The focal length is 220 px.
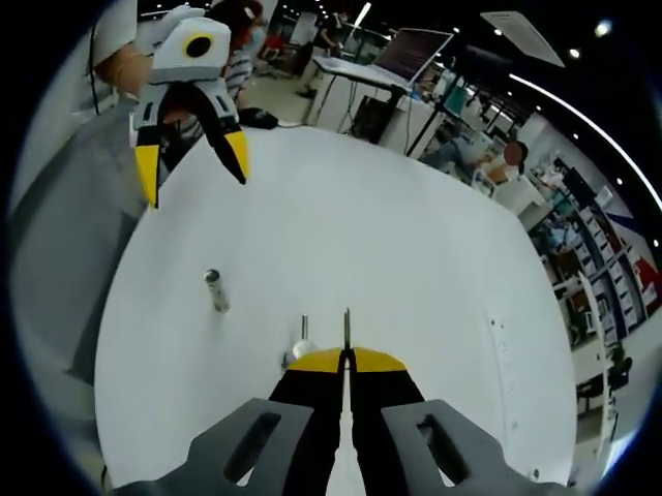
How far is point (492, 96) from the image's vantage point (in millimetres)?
3230

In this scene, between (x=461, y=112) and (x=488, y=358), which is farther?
(x=461, y=112)

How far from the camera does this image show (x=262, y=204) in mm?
290

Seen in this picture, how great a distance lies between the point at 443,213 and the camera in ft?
1.501

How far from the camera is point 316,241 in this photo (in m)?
0.286

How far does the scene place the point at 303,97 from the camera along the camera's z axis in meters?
2.676

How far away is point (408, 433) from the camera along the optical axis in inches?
1.69

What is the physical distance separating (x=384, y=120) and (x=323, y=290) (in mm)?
761

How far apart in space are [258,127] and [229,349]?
45.0cm

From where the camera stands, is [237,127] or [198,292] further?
[198,292]

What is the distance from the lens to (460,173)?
5.844ft

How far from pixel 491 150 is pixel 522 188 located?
2.866ft

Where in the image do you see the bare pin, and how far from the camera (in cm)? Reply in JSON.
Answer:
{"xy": [216, 289], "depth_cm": 15.8}

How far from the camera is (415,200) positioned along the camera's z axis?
0.440m

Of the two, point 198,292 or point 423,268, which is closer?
point 198,292

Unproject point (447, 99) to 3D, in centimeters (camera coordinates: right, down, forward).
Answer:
(84.0, -121.8, 128.6)

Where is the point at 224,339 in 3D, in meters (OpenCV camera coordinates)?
(-0.113, 0.085, 0.178)

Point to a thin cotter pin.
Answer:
(347,329)

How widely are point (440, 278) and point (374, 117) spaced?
2371 mm
